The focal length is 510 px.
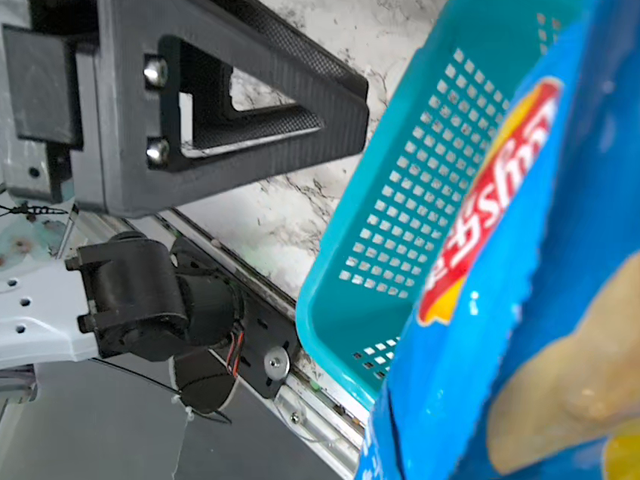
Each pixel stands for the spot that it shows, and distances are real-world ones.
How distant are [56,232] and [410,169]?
0.540 metres

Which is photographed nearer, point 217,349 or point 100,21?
point 100,21

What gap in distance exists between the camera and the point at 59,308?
15.33 inches

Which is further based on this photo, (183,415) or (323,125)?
(183,415)

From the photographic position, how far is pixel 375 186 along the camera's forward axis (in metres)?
0.342

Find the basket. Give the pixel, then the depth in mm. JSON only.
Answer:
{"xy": [409, 169], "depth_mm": 352}

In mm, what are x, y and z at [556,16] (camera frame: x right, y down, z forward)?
(141, -122, 291)

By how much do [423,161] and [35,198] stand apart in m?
0.255

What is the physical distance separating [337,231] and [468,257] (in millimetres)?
273

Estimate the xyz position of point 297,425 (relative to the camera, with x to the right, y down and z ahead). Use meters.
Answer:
(-0.017, 0.160, 0.464)

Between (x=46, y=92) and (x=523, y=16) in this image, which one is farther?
(x=523, y=16)

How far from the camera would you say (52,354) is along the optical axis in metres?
0.384

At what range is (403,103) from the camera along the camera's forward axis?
0.331 meters

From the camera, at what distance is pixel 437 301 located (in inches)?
3.22

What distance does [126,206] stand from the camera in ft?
0.501

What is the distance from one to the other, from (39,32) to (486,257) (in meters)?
0.125

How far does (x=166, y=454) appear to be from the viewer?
1.834 feet

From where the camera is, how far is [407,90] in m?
0.330
